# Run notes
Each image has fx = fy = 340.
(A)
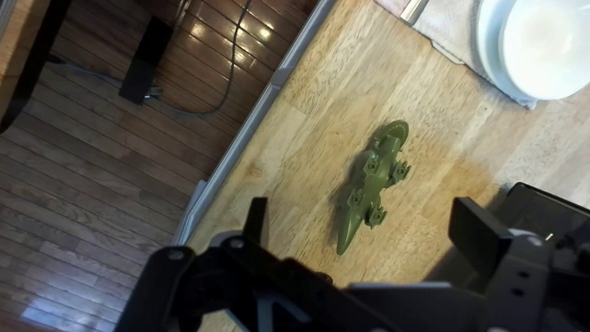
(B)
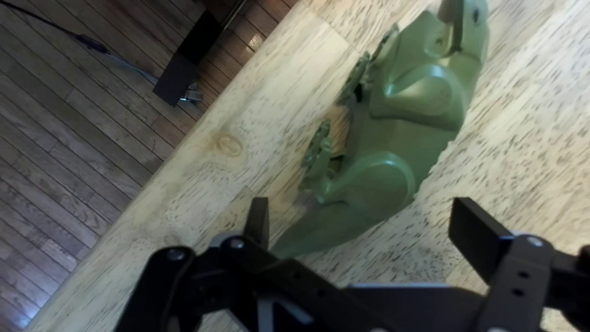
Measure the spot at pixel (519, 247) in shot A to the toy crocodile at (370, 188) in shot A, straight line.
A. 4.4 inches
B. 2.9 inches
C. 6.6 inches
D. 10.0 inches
D.
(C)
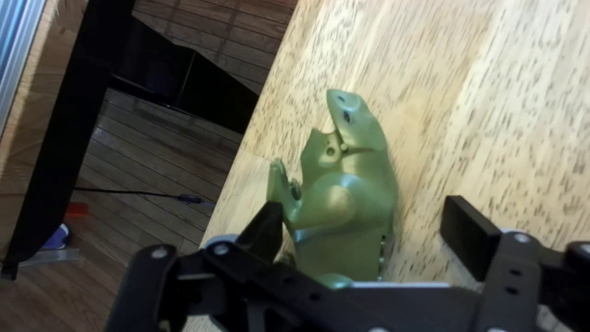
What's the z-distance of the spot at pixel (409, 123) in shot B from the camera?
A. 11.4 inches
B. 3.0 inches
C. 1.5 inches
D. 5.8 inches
D.
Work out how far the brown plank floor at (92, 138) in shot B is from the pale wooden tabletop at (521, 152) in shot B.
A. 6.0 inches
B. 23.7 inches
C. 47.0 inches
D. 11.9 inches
C.
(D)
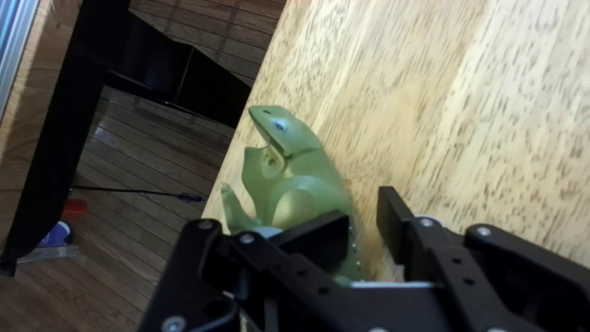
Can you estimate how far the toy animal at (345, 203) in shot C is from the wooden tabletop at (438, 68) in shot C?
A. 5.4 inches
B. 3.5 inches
B.
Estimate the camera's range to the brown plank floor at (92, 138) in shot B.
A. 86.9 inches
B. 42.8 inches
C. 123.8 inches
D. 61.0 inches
B.
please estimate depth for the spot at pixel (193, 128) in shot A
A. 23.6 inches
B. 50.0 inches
B.
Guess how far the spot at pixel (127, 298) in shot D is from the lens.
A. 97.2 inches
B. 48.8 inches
B.
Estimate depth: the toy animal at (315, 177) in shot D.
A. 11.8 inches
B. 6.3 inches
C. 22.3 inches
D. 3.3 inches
B.
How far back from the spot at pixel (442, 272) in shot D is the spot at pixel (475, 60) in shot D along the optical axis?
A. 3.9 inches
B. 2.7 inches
B.
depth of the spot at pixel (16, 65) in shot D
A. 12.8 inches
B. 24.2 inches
A.
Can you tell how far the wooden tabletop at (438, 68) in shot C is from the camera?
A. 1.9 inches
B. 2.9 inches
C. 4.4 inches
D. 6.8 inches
D.
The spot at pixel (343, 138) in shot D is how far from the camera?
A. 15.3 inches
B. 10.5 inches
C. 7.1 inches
C.
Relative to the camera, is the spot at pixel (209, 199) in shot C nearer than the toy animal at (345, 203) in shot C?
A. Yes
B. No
B.
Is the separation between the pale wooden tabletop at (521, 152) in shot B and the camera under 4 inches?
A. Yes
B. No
B.
